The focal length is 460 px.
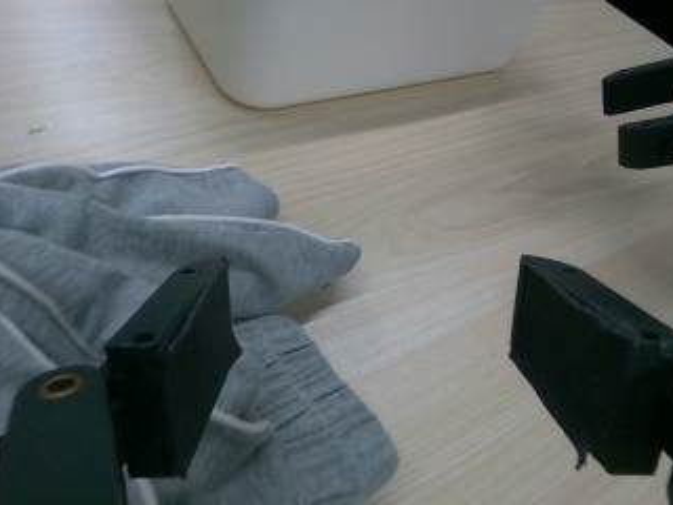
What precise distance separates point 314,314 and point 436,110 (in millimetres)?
201

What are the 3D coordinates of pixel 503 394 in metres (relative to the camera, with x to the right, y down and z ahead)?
(0.080, 0.068, 0.218)

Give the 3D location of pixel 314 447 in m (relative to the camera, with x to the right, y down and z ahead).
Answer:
(-0.007, 0.065, 0.152)

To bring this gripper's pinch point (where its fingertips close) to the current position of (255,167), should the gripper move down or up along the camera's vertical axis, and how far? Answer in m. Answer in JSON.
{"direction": "up", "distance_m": 0.057}

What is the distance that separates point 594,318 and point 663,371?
0.038ft

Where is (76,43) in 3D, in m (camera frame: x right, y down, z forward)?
(-0.178, -0.144, 0.309)

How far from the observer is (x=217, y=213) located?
0.214 metres

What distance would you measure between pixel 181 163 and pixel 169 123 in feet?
0.118

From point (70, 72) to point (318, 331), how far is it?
23.6 cm

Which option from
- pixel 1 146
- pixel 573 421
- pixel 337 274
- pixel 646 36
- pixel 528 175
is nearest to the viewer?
pixel 573 421

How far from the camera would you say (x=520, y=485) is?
0.639ft

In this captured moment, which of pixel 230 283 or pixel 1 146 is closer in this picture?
pixel 230 283

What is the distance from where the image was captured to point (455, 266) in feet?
0.845

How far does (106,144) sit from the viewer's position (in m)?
0.262

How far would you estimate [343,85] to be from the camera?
1.030 feet

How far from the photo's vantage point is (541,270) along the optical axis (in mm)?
89

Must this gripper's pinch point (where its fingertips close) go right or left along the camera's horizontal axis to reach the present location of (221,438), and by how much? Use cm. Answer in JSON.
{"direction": "left", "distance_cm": 4.5}

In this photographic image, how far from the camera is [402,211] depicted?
0.274 metres

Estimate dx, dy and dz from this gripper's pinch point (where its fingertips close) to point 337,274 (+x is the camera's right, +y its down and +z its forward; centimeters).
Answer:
(-1.0, 0.4, 10.2)

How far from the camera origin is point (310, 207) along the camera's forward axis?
0.861 ft

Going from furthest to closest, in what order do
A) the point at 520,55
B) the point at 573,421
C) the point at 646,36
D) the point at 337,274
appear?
the point at 646,36 → the point at 520,55 → the point at 337,274 → the point at 573,421

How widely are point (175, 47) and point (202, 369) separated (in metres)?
0.313

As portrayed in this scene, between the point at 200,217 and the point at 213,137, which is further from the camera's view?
the point at 213,137

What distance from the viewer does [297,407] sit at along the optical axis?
0.164 metres

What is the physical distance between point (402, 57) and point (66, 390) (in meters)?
0.310

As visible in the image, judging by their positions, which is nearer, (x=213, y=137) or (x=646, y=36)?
(x=213, y=137)

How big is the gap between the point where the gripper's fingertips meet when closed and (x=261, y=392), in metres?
0.077
